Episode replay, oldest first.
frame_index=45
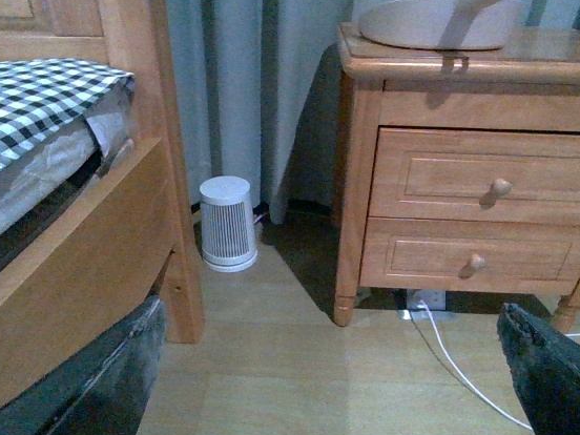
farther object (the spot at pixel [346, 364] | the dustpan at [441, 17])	spot at pixel [346, 364]
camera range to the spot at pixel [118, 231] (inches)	17.6
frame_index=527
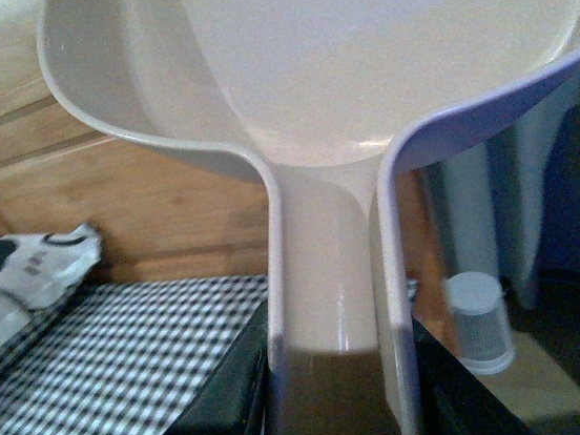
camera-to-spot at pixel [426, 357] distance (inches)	3.1
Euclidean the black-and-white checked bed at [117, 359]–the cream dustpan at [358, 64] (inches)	21.0
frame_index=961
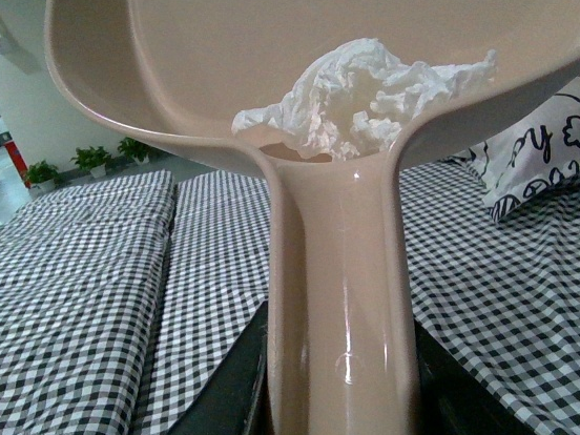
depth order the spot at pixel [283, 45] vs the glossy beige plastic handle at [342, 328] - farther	spot at pixel [283, 45]
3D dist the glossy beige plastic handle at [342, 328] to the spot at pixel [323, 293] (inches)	0.3
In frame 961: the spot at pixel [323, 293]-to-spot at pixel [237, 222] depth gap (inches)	38.2
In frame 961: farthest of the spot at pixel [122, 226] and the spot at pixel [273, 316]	spot at pixel [122, 226]
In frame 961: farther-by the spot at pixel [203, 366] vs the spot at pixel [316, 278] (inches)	20.6
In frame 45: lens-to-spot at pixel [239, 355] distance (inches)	30.8
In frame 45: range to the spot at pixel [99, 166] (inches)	18.3
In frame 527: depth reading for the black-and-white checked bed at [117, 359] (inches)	22.2
